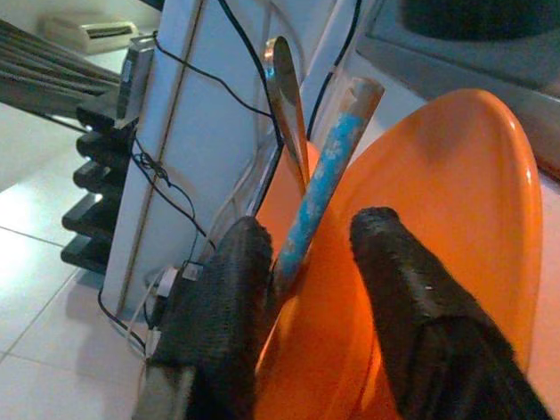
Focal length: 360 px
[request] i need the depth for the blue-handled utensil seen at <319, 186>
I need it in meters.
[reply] The blue-handled utensil seen at <319, 186> lies at roughly 0.10 m from the camera.
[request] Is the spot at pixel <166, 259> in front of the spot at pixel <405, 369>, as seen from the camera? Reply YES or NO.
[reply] NO
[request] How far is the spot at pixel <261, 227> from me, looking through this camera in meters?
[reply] The camera depth at the spot at pixel <261, 227> is 0.10 m.
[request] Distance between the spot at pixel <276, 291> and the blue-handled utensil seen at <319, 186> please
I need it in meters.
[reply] The spot at pixel <276, 291> and the blue-handled utensil seen at <319, 186> are 0.03 m apart.
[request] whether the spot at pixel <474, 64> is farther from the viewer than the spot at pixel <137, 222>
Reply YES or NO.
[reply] NO
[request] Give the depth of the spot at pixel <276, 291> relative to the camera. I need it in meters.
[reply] The spot at pixel <276, 291> sits 0.10 m from the camera.
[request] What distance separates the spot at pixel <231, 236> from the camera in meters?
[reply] The camera sees the spot at pixel <231, 236> at a depth of 0.09 m.
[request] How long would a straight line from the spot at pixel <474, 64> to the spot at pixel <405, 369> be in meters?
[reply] The distance of the spot at pixel <474, 64> from the spot at pixel <405, 369> is about 0.15 m.
